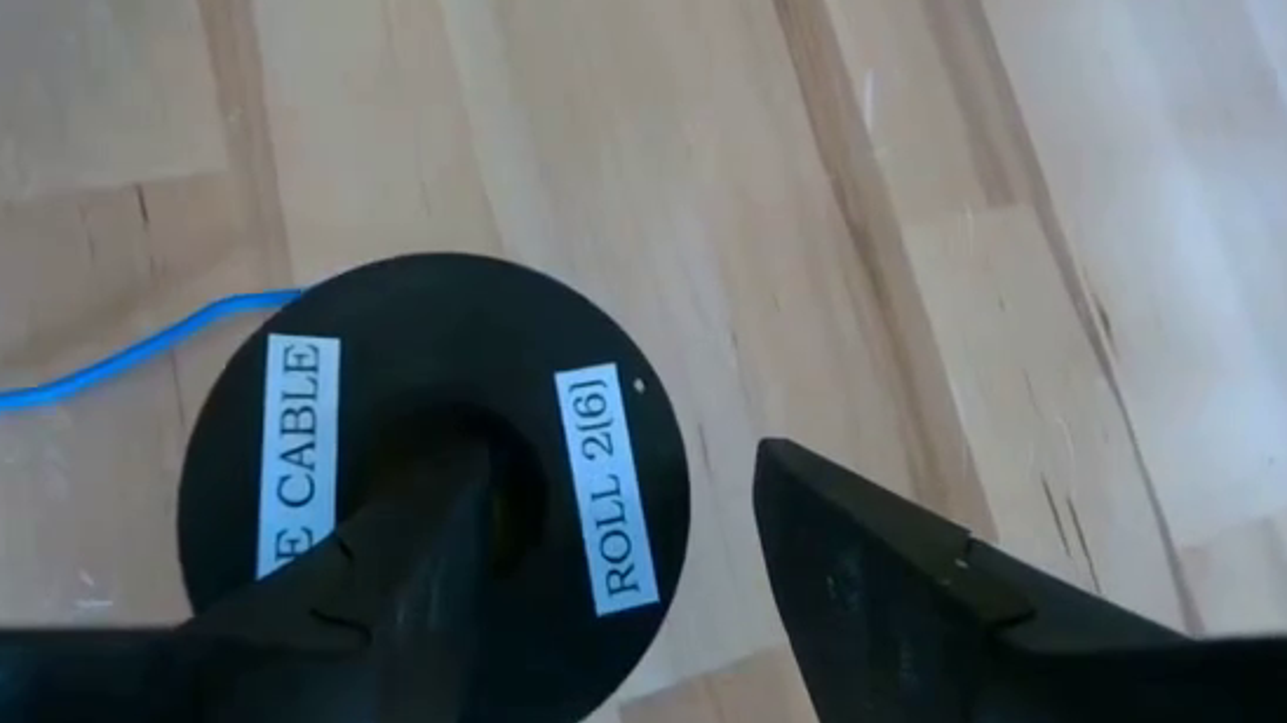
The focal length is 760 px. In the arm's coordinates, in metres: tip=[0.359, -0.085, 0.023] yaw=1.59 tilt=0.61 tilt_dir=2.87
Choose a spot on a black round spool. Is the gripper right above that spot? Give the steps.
Black round spool: pixel (452, 336)
Where the gripper would land: (634, 461)
Offset right in the image ≈ -0.027 m
Offset up in the image ≈ 0.015 m
Image right, in the arm's axes = (cos(yaw), sin(yaw)) = (cos(1.59), sin(1.59)) = (-0.019, 1.000)
Image up, in the arm's axes = (-sin(yaw), cos(yaw)) = (-1.000, -0.019)
Move = offset right * image right + offset up * image up = -0.027 * (-0.019, 1.000) + 0.015 * (-1.000, -0.019) = (-0.014, -0.027) m
New position = tip + move = (0.359, -0.085) + (-0.014, -0.027) = (0.345, -0.112) m
Length of the move = sqrt((-0.014)^2 + (-0.027)^2) = 0.030 m
Lined up (within 0.02 m)? 0.030 >= 0.02, so no
